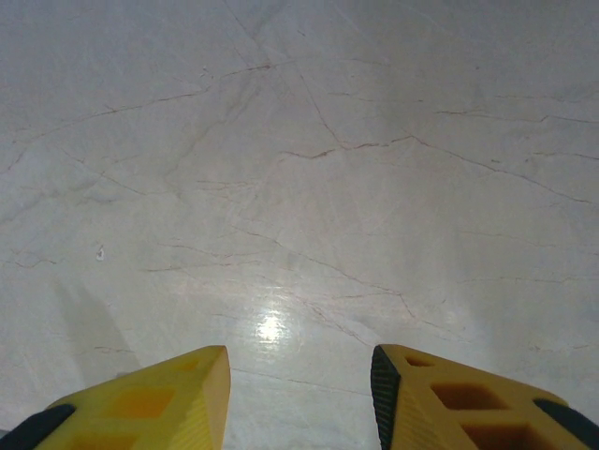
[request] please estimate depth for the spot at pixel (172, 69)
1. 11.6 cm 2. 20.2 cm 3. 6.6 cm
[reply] 2. 20.2 cm
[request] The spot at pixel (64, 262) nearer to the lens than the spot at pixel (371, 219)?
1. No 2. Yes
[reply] 1. No
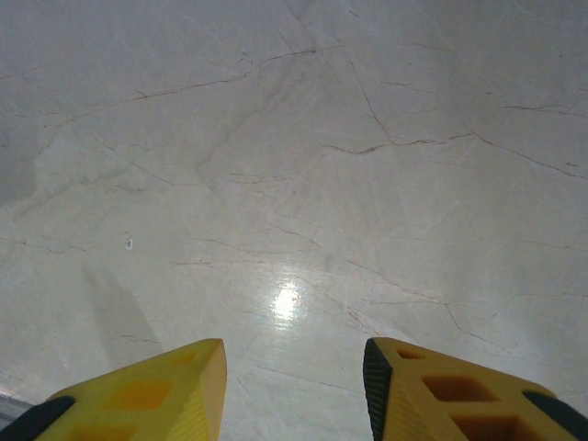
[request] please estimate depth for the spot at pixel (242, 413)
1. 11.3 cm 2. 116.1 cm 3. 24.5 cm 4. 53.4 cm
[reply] 3. 24.5 cm
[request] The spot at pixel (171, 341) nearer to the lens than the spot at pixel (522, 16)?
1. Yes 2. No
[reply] 2. No
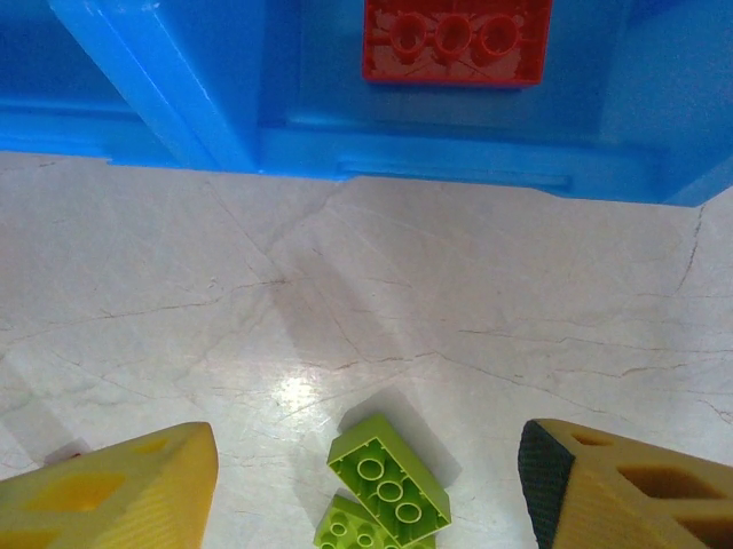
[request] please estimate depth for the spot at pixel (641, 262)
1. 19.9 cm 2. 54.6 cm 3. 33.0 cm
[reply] 1. 19.9 cm
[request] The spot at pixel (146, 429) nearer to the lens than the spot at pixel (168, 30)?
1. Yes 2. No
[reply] 2. No
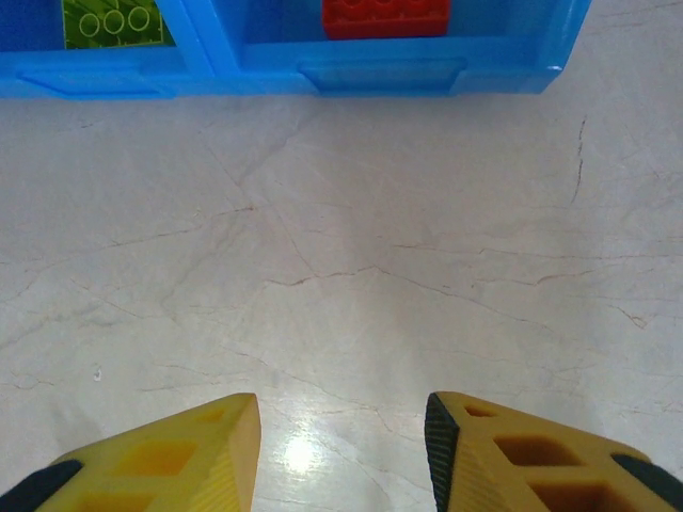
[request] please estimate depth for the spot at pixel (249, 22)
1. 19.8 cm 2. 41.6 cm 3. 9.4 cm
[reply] 1. 19.8 cm
